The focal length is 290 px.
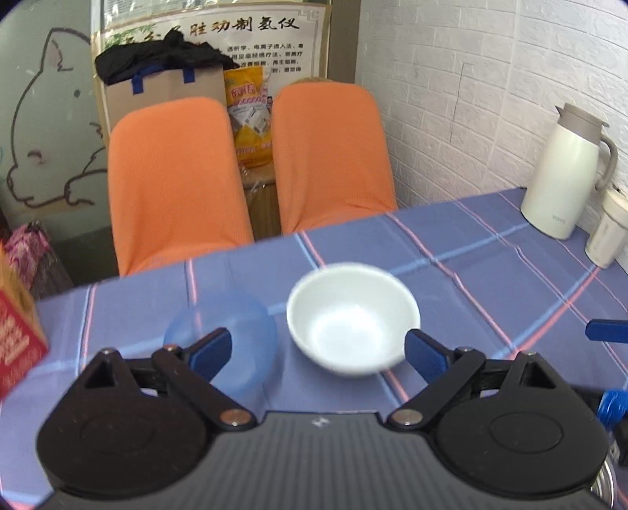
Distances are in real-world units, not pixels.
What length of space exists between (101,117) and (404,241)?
1164 mm

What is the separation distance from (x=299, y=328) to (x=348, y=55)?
49.46 inches

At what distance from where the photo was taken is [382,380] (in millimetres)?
246

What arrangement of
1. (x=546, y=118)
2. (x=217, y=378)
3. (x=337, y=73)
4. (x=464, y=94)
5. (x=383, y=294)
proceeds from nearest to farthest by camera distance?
(x=217, y=378), (x=383, y=294), (x=546, y=118), (x=464, y=94), (x=337, y=73)

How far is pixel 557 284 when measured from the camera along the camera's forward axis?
344mm

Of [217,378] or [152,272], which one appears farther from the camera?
[152,272]

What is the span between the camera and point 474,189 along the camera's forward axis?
0.752 meters

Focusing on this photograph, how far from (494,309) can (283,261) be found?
0.269 m

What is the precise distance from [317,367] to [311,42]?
1.226m

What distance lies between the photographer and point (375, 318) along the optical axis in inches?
11.31

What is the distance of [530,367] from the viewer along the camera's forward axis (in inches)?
2.88

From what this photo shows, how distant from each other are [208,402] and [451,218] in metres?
0.476

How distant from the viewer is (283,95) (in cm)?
70.0

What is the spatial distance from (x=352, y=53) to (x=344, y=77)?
0.125 m

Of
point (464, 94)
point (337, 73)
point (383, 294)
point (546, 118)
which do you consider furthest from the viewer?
point (337, 73)

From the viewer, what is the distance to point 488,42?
20.03 inches

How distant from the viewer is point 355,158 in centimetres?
84.3

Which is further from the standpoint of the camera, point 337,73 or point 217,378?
point 337,73

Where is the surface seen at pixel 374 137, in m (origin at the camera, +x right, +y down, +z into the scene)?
(0.157, -0.384, 0.843)

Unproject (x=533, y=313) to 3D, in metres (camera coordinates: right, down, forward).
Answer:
(0.271, 0.068, 0.302)

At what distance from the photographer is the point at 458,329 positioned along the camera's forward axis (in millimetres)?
289

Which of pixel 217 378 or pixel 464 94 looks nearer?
pixel 217 378

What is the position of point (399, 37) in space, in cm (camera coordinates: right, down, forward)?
(27.0, -79.6, 79.1)
